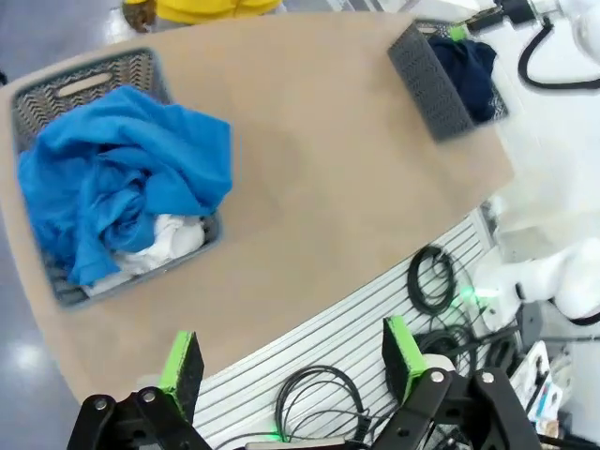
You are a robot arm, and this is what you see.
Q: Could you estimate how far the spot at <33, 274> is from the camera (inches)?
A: 15.4
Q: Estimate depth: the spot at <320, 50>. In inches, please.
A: 26.1
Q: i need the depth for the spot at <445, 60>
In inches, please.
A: 26.5
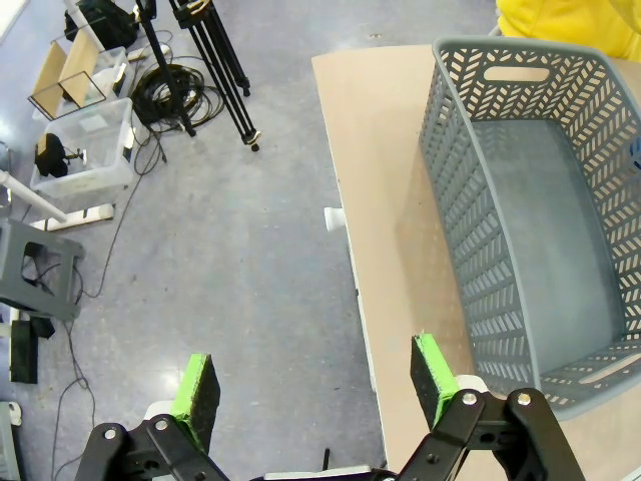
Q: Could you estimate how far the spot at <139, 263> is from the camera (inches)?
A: 50.6
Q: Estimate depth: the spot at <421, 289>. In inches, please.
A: 12.8
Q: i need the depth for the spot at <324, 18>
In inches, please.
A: 64.1
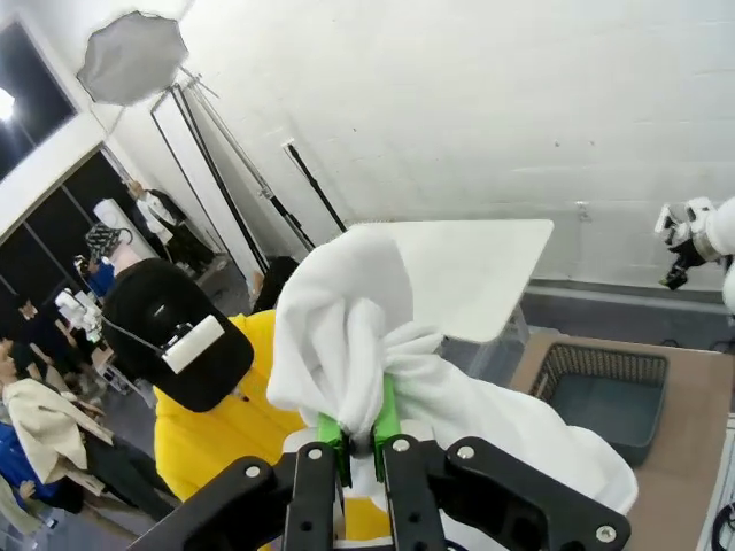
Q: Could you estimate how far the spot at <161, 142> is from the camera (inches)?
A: 162.9
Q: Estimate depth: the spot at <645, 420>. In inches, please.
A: 29.6
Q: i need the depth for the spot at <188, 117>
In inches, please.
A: 114.9
